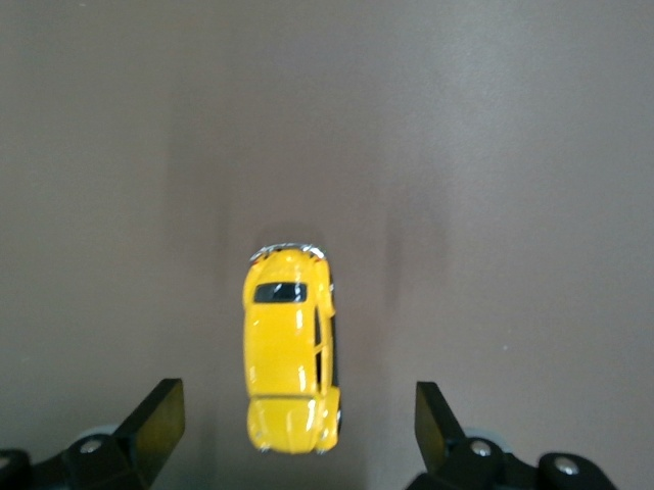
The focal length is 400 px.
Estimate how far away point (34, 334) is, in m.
0.237
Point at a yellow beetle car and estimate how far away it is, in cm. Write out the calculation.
Pixel: (289, 344)
Edge pixels: (244, 351), (334, 346)
Apparent span = sqrt((334 - 244)^2 + (351 - 346)^2) = 90 px
Actual span ≈ 4.3 cm
Distance = focal length * actual span / apparent span = 400 * 4.3 / 90 = 19.1 cm
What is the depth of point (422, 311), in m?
0.208
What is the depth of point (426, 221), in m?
0.208
